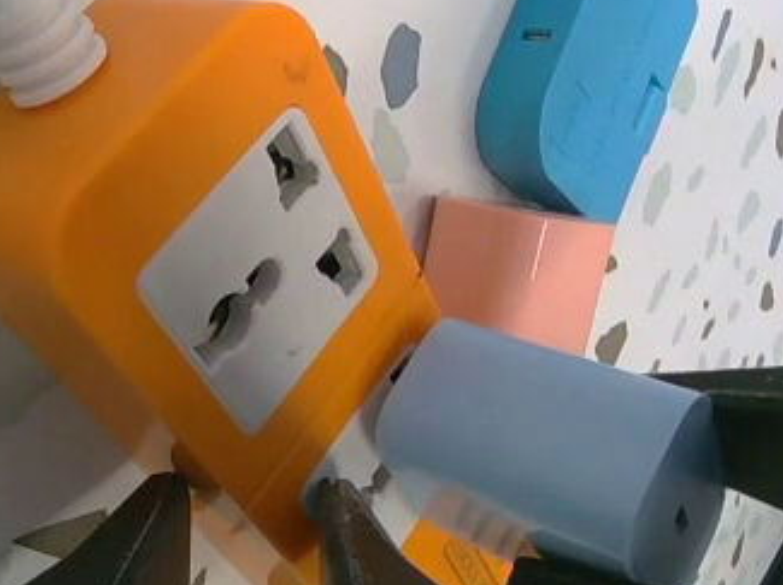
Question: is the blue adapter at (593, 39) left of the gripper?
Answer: No

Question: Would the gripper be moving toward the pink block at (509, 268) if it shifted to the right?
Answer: Yes

